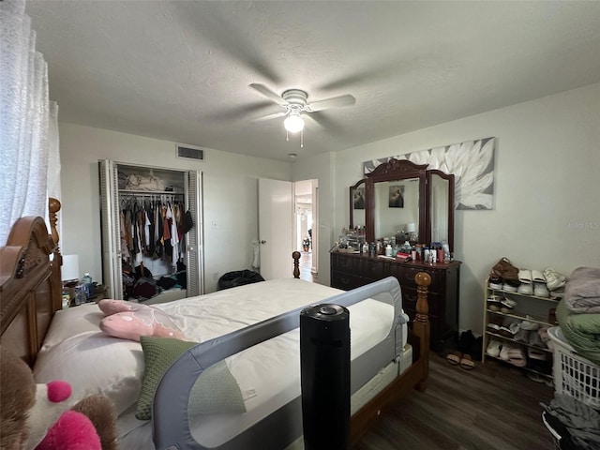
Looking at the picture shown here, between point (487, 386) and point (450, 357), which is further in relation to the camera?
point (450, 357)

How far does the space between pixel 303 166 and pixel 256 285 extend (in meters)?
2.65

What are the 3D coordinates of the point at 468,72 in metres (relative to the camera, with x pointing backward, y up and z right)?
(-1.74, 1.08, 1.20)

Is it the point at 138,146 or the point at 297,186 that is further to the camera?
the point at 297,186

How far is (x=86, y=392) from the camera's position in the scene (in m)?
0.84

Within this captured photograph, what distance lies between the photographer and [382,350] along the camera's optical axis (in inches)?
59.2

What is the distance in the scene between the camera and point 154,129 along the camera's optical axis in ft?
9.39

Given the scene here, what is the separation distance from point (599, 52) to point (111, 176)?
13.8 ft

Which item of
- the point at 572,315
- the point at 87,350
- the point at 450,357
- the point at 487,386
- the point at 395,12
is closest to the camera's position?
the point at 87,350

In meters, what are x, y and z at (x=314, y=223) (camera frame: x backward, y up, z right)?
(-4.87, 0.03, 0.29)

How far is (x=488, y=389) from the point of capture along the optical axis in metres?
1.91

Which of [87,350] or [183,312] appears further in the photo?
[183,312]

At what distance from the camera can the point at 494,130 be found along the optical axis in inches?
95.3

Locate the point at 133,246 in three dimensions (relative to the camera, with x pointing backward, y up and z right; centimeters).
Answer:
(-347, -30, -236)

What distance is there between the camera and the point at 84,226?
2807 millimetres

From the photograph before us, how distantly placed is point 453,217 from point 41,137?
128 inches

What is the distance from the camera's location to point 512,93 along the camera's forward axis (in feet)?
6.75

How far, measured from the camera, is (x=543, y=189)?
2.18m

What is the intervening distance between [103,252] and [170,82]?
87.5 inches

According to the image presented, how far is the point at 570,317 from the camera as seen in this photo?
58.8 inches

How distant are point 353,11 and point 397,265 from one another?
229 cm

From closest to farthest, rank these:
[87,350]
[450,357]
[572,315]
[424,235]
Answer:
[87,350] → [572,315] → [450,357] → [424,235]

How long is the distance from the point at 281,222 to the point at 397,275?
2361mm
